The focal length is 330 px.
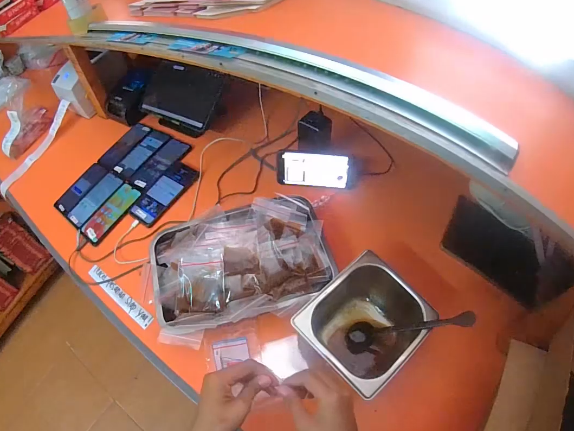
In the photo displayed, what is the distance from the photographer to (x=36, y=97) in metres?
1.22

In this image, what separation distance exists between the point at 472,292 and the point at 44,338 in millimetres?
1832

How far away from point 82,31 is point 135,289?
654 mm

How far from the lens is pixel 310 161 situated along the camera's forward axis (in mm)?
675

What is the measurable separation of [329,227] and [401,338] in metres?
0.24

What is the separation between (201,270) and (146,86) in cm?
60.3

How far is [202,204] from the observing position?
67.9 cm

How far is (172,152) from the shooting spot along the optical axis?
0.77 m

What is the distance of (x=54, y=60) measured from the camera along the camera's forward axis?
113.6cm

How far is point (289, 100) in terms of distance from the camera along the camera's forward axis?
2.682 feet

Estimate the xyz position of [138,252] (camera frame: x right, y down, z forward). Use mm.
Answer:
(-296, 70, 620)

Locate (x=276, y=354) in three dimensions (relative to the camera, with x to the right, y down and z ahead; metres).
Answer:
(-0.013, 0.220, 0.502)

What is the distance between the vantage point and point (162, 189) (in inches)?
27.84

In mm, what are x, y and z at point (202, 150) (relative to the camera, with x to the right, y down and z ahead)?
(-193, -155, 756)

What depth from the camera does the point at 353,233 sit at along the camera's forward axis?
61.7 centimetres

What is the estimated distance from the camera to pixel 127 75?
0.82 meters
